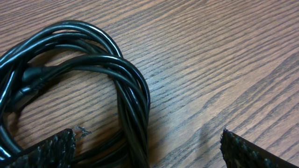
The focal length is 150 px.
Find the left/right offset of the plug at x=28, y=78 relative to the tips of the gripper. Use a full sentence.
The side-to-side move that centers the gripper on the plug at x=28, y=78 is 3.2in left.
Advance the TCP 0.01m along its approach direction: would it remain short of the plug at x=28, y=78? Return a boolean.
true
